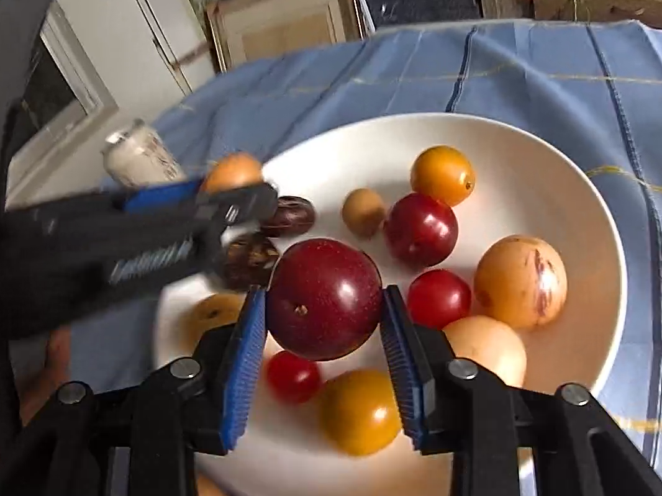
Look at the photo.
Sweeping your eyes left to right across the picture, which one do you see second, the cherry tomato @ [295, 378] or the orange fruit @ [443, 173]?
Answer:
the orange fruit
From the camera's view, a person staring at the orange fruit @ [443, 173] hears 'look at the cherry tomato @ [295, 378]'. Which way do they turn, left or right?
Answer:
left
